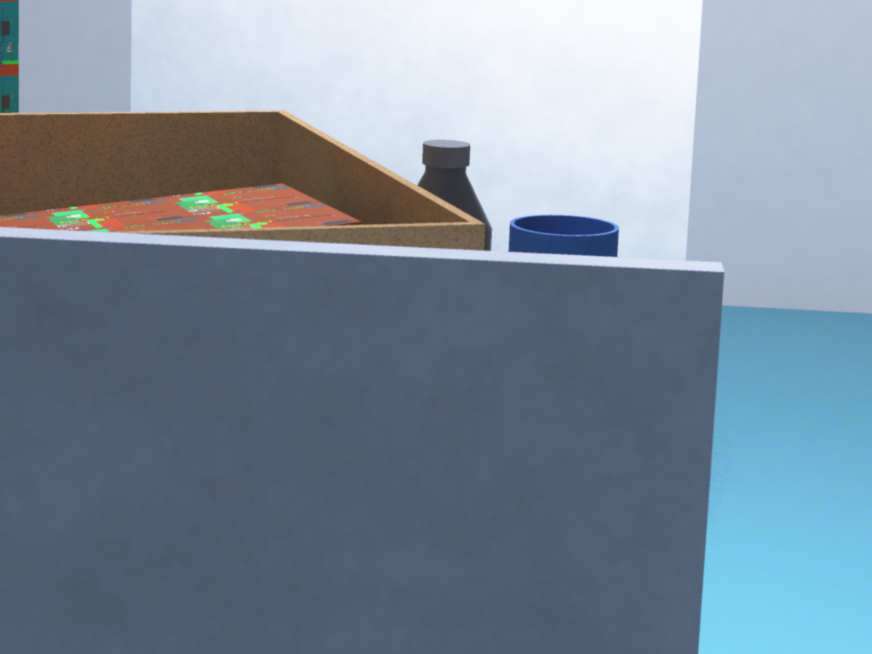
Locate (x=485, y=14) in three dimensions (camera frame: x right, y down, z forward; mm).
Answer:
(61, -385, 3022)

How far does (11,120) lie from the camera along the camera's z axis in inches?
63.30

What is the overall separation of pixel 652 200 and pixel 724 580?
62.0 centimetres

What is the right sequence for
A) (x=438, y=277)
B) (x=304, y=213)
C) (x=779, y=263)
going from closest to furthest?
(x=438, y=277) → (x=304, y=213) → (x=779, y=263)

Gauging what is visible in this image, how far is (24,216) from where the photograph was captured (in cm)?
147.6

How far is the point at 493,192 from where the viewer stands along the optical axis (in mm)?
3072

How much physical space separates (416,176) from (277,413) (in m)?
2.007

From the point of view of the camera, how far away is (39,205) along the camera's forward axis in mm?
1627

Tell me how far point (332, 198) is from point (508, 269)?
505mm

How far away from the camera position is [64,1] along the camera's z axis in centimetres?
503.8

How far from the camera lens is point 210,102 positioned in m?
3.064

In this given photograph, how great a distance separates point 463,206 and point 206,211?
0.170m

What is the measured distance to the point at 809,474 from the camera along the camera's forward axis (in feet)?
12.839

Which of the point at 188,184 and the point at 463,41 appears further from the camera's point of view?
the point at 463,41

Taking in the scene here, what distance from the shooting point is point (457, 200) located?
5.005ft

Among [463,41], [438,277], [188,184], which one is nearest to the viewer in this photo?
[438,277]

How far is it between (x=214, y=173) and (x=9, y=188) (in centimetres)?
13.9

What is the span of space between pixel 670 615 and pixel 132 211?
0.516 metres

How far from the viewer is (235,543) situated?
3.587 ft

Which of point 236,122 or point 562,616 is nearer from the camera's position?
point 562,616

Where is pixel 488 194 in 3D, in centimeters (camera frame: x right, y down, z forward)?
(6.6, -16.6, 307.3)

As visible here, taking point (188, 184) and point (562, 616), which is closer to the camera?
point (562, 616)

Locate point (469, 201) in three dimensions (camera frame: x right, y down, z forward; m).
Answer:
(0.021, -0.078, 1.531)
